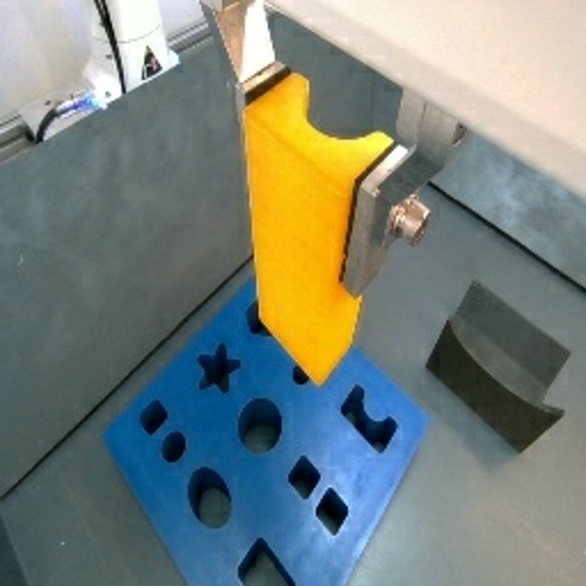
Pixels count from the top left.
Identify the one closer to the camera: the bright orange-yellow plastic arch block @ 298,218 or the blue board @ 264,458. Answer in a sentence.
Of the bright orange-yellow plastic arch block @ 298,218 and the blue board @ 264,458, the lower depth value goes to the bright orange-yellow plastic arch block.

Measured from the camera, is the surface at 264,484 farther than the surface at 477,165? Answer yes or no.
no

Which would the camera see as farther away: the surface at 539,445 or the surface at 314,165? Answer in a sentence.
Between the surface at 539,445 and the surface at 314,165, the more distant from the lens is the surface at 539,445.

Tell me which of the surface at 195,509 and the surface at 346,198 is more distant from the lens. Answer in a sentence.
Between the surface at 195,509 and the surface at 346,198, the greater distance from the camera belongs to the surface at 195,509.

Distance from camera to the surface at 330,449: does it exceed 500 millimetres? Answer yes or no.
no

